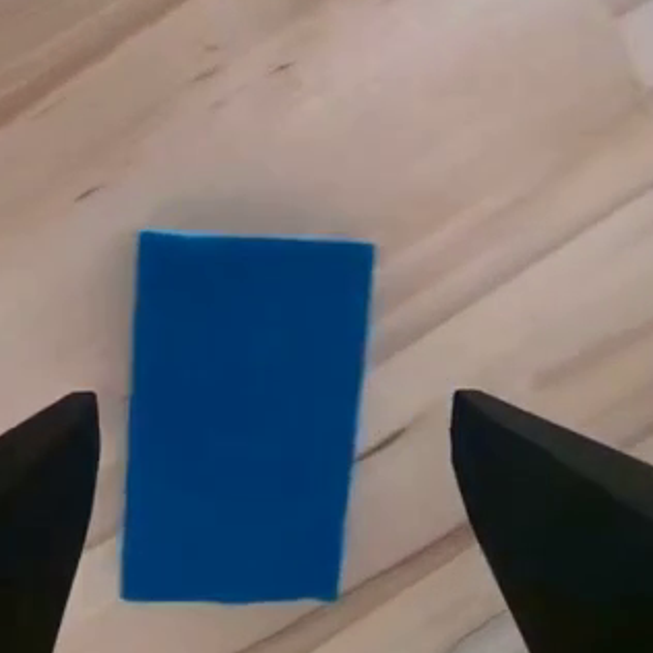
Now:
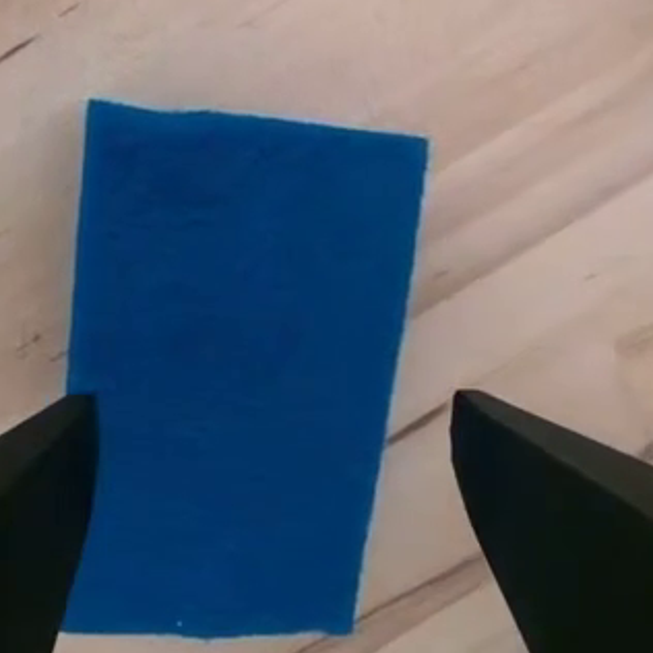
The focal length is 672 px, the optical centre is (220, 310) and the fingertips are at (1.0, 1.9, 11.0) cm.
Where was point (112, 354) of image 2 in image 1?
[159, 399]
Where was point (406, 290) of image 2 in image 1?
[362, 350]
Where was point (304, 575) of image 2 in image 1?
[299, 558]
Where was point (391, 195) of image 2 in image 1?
[348, 283]
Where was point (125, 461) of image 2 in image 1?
[170, 475]
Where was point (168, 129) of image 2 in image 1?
[194, 247]
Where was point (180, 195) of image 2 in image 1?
[203, 293]
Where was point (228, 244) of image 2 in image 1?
[235, 323]
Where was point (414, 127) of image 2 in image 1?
[364, 235]
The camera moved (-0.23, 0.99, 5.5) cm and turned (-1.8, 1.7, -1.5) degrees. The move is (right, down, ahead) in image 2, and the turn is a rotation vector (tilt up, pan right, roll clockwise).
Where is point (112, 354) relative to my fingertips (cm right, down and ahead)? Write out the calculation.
Same point in image 1: (159, 399)
Lens distortion: small
With the camera's turn undone = (159, 399) rotated by (1.8, -1.7, 1.5) degrees = (137, 376)
Shift in x = 137 - 112 = 25 px
Pixels from centre = 137 - 220 = -83 px
Depth = (focal length * move right - pixels from centre * move ahead) / shift = (672 * (-0.23) - (-83) * 5.5) / 25 = (-154.56 - (-456.5)) / 25 = 301.94 / 25 = 12.1 cm
Right of the camera = (x - centre x) * depth / focal length = (112 - 220) * 12.1 / 672 = -1.9 cm
Down from the camera = (y - centre y) * depth / focal length = (354 - 310) * 12.1 / 672 = 0.8 cm
Offset = (right, down, depth) - fingertips = (-1.9, 0.8, 12.1) - (1.0, 1.9, 11.0) = (-2.9, -1.1, 1.1) cm
Between the fingers? maybe
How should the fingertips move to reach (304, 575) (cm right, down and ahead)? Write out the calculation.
Same point in image 1: (299, 558)
Lens distortion: small
With the camera's turn undone = (299, 558) rotated by (1.8, -1.7, 1.5) degrees = (272, 535)
Shift in y = 535 - 575 = -40 px
Pixels from centre = 535 - 310 = 225 px
Depth = (focal length * move down - pixels from centre * move ahead) / shift = (672 * 0.99 - 225 * 5.5) / (-40) = (665.28 - 1237.5) / (-40) = -572.22 / (-40) = 14.3 cm
Right of the camera = (x - centre x) * depth / focal length = (304 - 220) * 14.3 / 672 = 1.8 cm
Down from the camera = (y - centre y) * depth / focal length = (575 - 310) * 14.3 / 672 = 5.6 cm
Offset = (right, down, depth) - fingertips = (1.8, 5.6, 14.3) - (1.0, 1.9, 11.0) = (0.8, 3.7, 3.3) cm
Between the fingers? no
